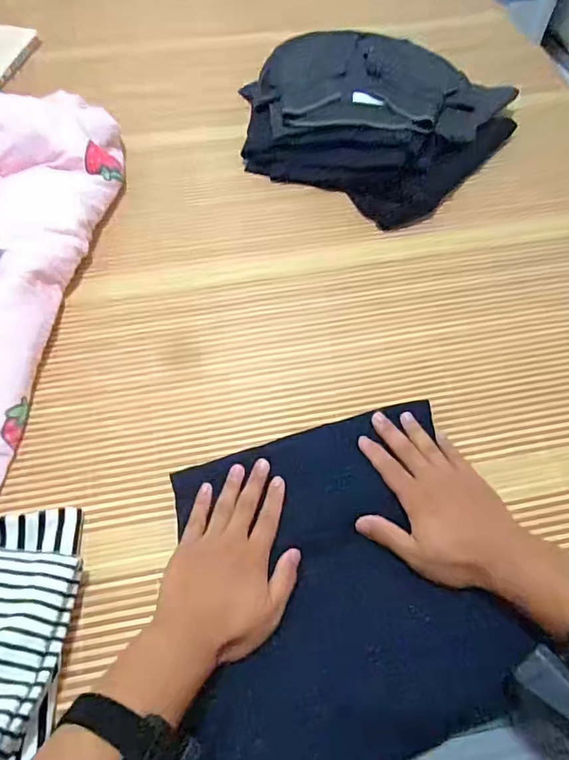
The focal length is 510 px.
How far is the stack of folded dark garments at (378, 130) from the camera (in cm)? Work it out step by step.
Opposite edges: (260, 70), (483, 165)
True size: about 36.3 cm
Apparent size = sqrt((483 - 260)^2 + (165 - 70)^2) = 242 px
Depth = focal length * true size / apparent size = 510 * 36.3 / 242 = 76.5 cm
